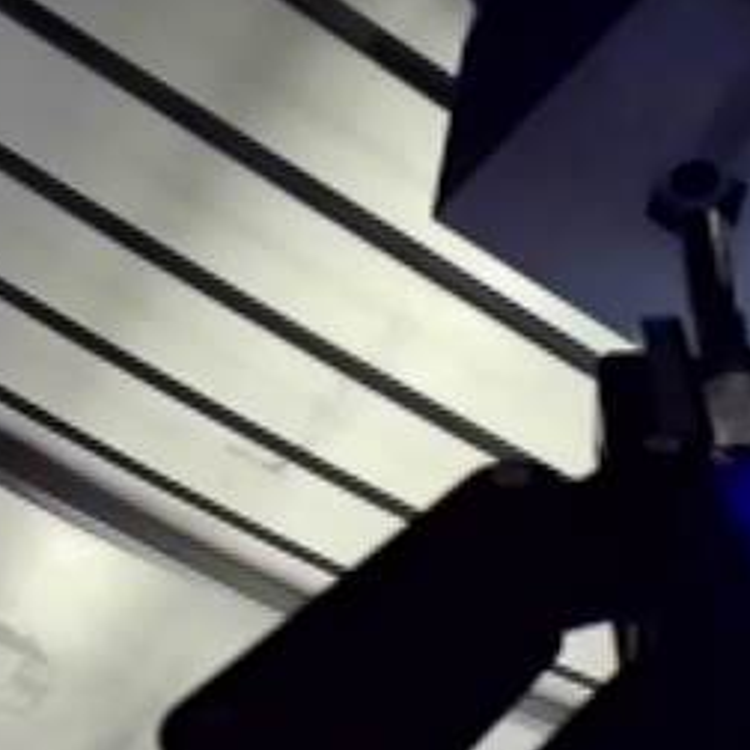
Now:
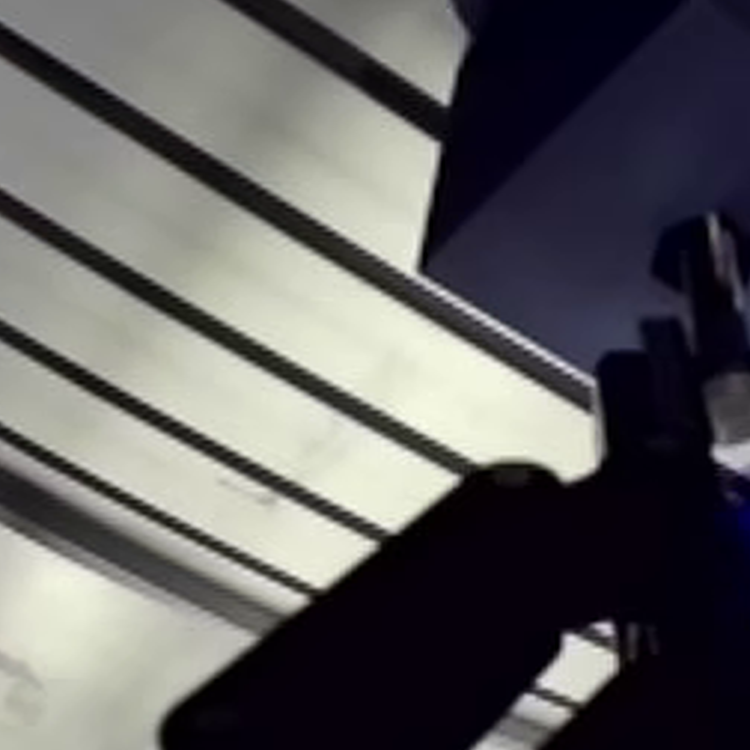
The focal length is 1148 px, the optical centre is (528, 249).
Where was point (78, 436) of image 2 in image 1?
[92, 405]
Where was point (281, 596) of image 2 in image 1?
[288, 567]
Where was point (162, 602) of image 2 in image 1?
[172, 573]
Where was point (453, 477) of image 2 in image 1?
[455, 440]
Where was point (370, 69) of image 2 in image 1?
[381, 40]
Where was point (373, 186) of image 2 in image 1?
[383, 152]
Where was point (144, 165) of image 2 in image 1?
[165, 134]
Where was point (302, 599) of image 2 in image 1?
[306, 568]
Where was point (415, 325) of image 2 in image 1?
[420, 288]
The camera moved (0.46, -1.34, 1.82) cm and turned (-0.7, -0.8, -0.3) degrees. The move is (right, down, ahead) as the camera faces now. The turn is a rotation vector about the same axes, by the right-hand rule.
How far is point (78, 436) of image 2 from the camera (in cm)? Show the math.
In image 1: (92, 405)
Lens distortion: too large to triangulate
Depth by eye ~ 35.7 cm
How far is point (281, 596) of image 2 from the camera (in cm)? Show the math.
In image 1: (288, 567)
Lens distortion: too large to triangulate
Depth by eye ~ 41.0 cm
